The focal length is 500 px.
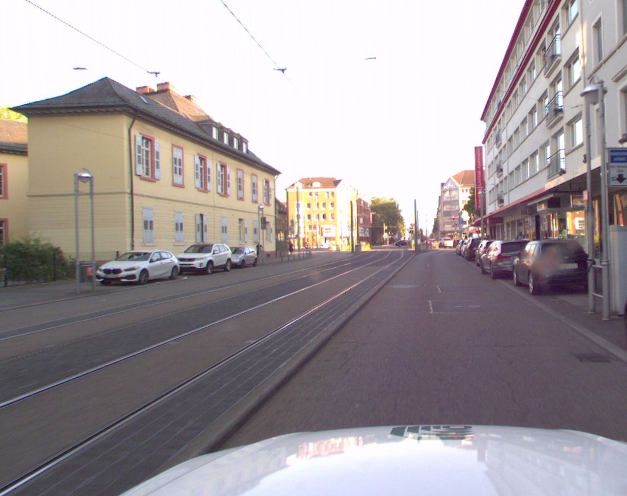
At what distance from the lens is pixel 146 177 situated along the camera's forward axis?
31.8 meters

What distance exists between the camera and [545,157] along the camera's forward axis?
2692 cm

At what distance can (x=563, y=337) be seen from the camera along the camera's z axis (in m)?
7.15

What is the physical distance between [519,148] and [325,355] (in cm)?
3210

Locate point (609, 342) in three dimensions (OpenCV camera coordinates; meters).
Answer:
(4.19, 1.34, 6.35)

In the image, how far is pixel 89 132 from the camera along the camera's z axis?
30023 mm

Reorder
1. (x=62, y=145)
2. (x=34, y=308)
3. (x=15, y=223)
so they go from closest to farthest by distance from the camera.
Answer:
(x=34, y=308) < (x=62, y=145) < (x=15, y=223)

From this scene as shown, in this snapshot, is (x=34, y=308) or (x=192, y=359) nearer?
(x=192, y=359)

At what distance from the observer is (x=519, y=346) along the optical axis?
22.0 feet

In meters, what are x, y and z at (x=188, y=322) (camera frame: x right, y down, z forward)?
(-2.21, 1.38, 10.22)

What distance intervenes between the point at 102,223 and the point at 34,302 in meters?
12.3

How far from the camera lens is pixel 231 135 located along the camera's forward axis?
4667 cm

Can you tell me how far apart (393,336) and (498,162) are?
41.9m

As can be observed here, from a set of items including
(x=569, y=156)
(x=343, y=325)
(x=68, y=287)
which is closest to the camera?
(x=343, y=325)

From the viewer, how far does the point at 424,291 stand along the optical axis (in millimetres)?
14376

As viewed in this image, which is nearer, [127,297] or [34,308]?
[34,308]

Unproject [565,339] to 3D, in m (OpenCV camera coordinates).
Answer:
(3.83, 1.39, 6.97)

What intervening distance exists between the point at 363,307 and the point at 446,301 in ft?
6.94

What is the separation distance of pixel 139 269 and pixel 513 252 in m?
15.6

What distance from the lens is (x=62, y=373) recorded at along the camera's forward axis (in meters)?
6.56

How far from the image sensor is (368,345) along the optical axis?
7.37 metres

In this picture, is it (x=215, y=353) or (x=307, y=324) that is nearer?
(x=215, y=353)

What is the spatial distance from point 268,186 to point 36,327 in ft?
139
